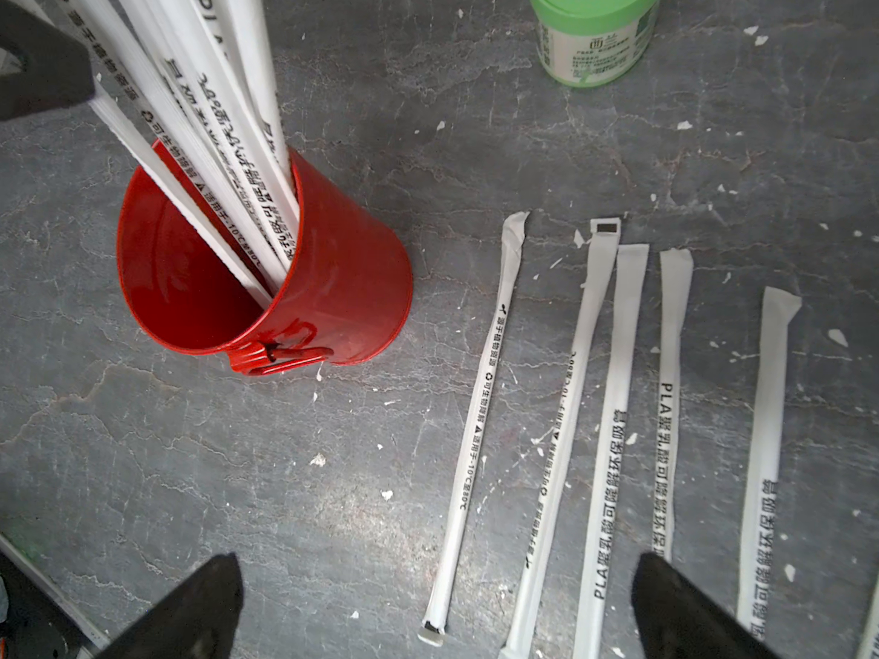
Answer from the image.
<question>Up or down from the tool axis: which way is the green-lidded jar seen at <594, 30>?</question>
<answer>up</answer>
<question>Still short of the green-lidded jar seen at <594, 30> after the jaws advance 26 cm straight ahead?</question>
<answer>no</answer>
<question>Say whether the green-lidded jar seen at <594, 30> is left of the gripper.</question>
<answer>no</answer>
